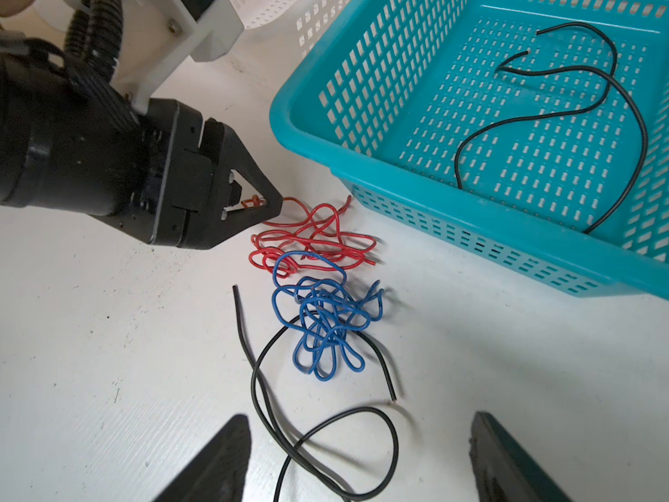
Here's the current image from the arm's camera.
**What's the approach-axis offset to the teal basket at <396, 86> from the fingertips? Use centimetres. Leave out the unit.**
25.6

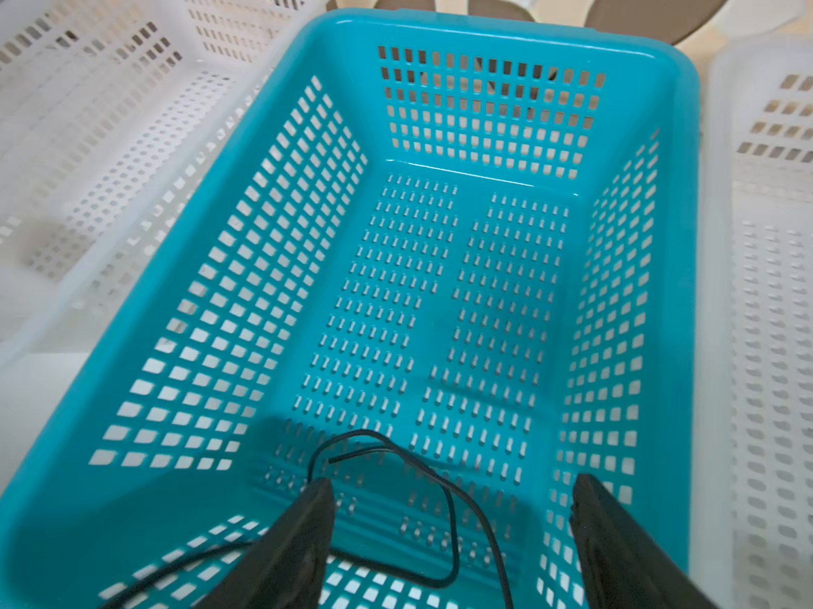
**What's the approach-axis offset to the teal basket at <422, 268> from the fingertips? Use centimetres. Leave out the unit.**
20.4

